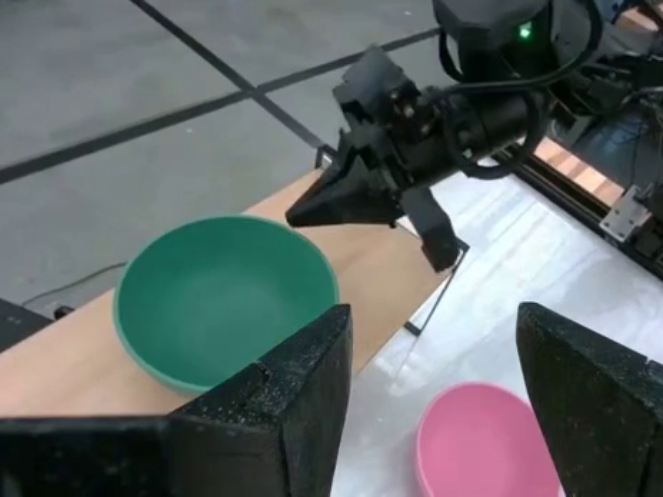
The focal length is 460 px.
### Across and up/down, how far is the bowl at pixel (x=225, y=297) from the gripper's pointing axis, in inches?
Left by 5.5 inches and down by 4.2 inches.

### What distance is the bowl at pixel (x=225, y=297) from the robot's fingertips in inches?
11.2 inches.

